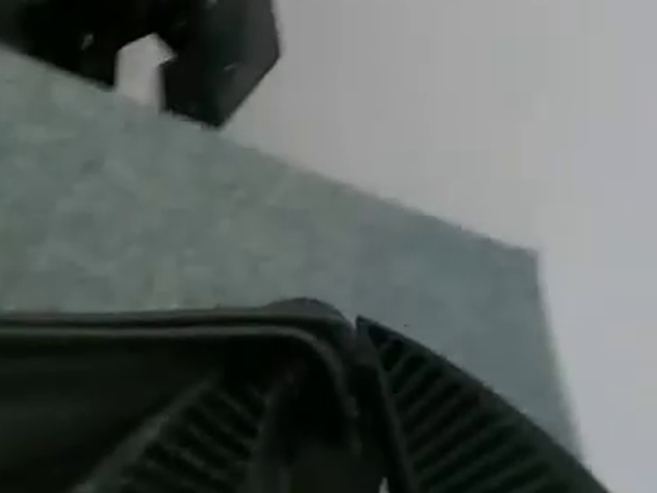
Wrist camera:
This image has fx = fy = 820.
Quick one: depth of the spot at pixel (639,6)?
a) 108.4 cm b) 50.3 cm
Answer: b)
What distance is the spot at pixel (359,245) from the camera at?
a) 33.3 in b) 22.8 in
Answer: b)
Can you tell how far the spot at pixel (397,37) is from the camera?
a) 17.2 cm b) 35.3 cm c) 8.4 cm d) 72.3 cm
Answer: d)
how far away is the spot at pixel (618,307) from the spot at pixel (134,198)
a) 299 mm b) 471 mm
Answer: a)
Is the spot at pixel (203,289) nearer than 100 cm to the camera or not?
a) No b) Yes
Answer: b)
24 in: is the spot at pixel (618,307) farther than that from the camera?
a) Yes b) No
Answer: b)
